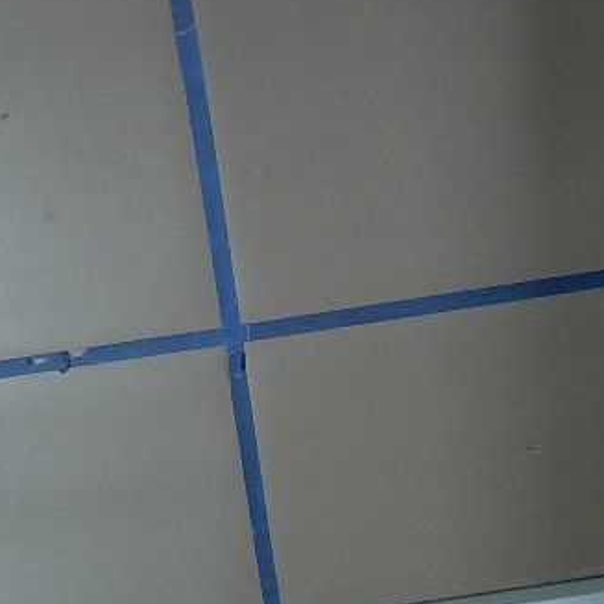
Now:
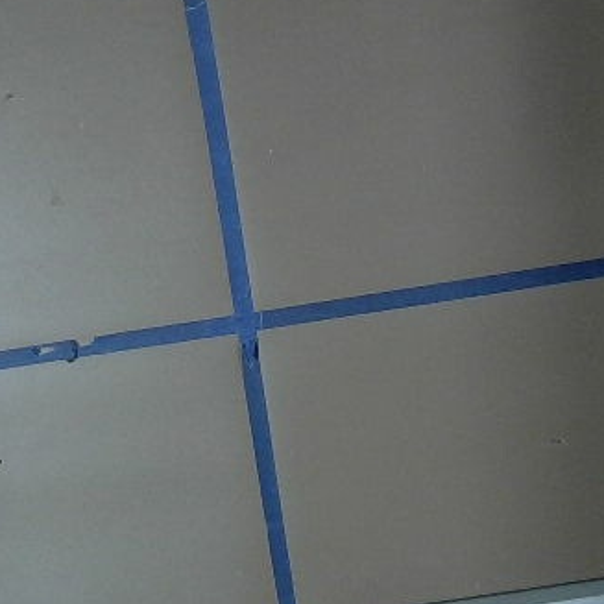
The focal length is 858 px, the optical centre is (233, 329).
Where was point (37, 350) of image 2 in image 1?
[31, 360]
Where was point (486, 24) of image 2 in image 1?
[466, 50]
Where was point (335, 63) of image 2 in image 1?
[320, 87]
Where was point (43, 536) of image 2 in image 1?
[35, 540]
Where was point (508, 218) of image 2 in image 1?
[486, 236]
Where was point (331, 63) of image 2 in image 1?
[316, 87]
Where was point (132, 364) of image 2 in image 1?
[122, 374]
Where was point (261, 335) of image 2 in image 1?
[247, 346]
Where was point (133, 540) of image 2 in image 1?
[124, 543]
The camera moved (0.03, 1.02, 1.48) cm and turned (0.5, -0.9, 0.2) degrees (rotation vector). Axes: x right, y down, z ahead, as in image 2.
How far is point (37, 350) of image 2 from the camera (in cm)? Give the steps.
In image 1: (31, 360)
Lens distortion: small
With the camera's turn undone = (31, 360) rotated by (-0.5, 0.9, -0.2) degrees = (45, 368)
Parallax in y = 368 - 350 = 18 px
Pixels from centre = 368 - 329 = 39 px
Depth = (focal length * move down - pixels from centre * move ahead) / parallax = (858 * 1.02 - 39 * 1.48) / 18 = (875.16 - 57.72) / 18 = 817.44 / 18 = 45.4 cm
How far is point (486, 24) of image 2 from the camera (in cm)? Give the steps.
In image 1: (466, 50)
Lens distortion: small
With the camera's turn undone = (466, 50) rotated by (-0.5, 0.9, -0.2) degrees = (479, 56)
Parallax in y = 56 - 24 = 32 px
Pixels from centre = 56 - 329 = -273 px
Depth = (focal length * move down - pixels from centre * move ahead) / parallax = (858 * 1.02 - (-273) * 1.48) / 32 = (875.16 - (-404.04)) / 32 = 1279.2 / 32 = 40.0 cm
